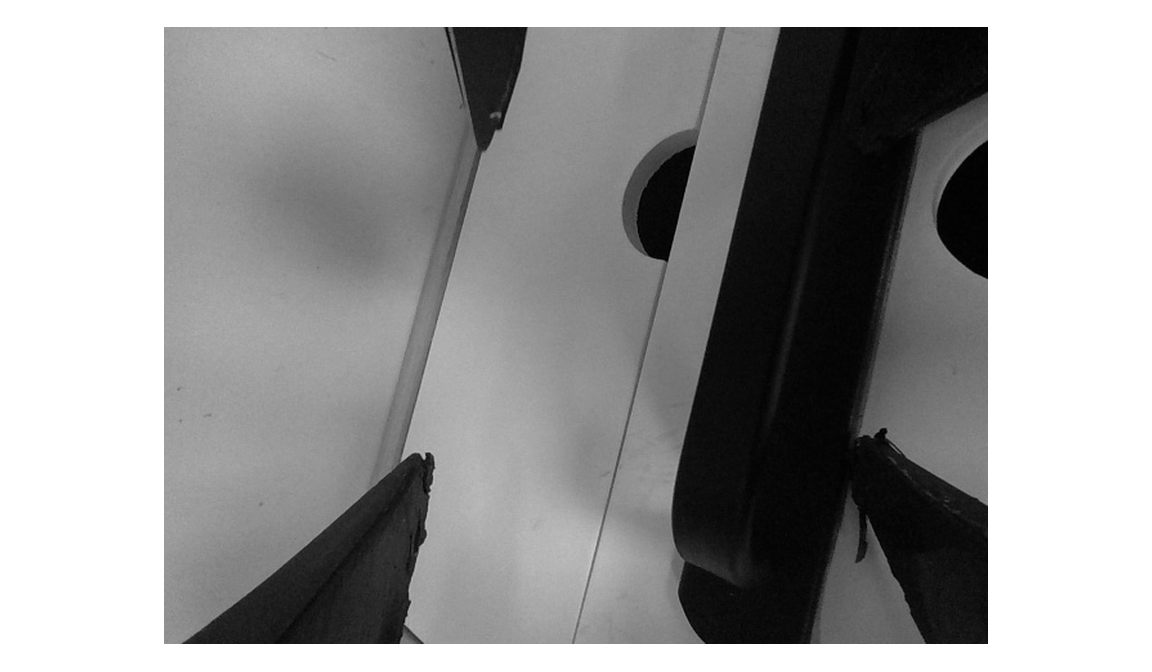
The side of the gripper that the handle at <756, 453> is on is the right.
